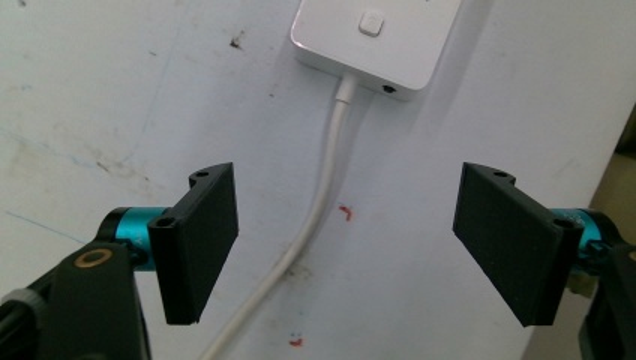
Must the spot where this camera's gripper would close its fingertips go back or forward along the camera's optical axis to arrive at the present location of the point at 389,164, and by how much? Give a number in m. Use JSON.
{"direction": "forward", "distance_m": 0.103}

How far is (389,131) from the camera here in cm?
21.6

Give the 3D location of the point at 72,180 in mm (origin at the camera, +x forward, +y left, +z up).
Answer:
(229, 174, 0)

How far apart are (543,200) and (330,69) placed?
0.536 feet

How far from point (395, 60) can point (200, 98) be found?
130 millimetres

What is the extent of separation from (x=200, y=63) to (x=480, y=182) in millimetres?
195

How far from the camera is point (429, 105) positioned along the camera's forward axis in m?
0.214

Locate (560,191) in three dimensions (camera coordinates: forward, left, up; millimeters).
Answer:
(212, -159, -7)

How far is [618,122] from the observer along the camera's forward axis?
0.209m

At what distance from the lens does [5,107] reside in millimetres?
229

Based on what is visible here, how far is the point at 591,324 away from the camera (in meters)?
0.069

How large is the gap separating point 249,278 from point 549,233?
191mm

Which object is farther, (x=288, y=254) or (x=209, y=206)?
(x=288, y=254)

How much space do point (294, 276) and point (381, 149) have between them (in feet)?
0.343

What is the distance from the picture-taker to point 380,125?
216mm

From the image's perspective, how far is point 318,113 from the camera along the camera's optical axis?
0.218m

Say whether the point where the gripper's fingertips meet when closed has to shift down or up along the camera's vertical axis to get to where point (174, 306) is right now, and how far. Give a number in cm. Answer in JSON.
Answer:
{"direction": "down", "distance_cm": 2.2}

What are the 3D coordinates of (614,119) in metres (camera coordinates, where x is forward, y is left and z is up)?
(0.209, -0.191, 0.039)

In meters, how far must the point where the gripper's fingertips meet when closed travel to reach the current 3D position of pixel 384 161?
0.111

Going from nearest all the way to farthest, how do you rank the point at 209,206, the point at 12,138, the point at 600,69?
the point at 209,206 < the point at 600,69 < the point at 12,138

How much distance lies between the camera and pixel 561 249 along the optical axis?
7.0cm

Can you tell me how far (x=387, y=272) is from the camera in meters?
0.220

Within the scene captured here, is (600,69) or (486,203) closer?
(486,203)

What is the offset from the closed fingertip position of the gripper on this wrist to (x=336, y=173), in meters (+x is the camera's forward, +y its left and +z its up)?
(0.105, -0.003, 0.012)

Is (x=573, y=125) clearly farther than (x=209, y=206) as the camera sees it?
Yes

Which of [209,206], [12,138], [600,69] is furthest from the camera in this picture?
[12,138]

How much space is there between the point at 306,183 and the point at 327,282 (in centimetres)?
6.9
